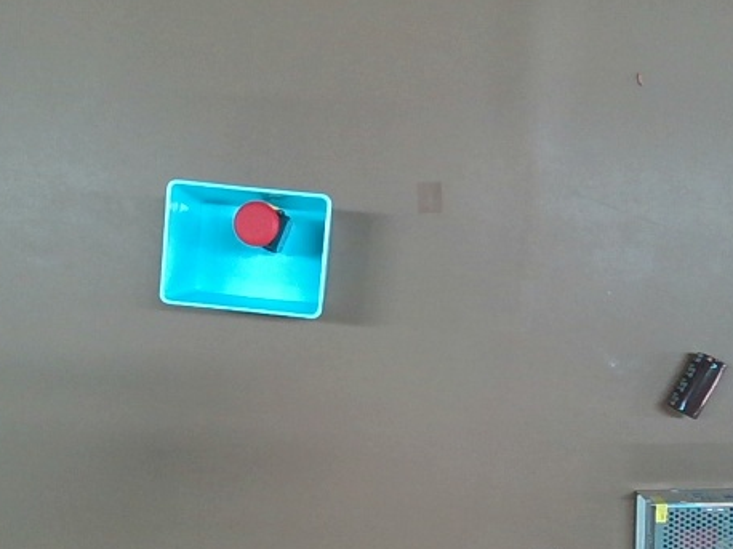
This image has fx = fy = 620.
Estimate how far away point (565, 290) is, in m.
0.61
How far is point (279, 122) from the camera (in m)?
0.60
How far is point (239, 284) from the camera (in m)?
0.61
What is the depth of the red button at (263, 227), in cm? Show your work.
Actual size ≈ 4.0 cm
Opposite edges: (236, 213), (279, 235)
Size in pixels = √((279 - 236)² + (235 - 213)²) = 48 px
Depth = focal length · actual size / size in pixels = 620 · 4.0 / 48 = 51.7 cm
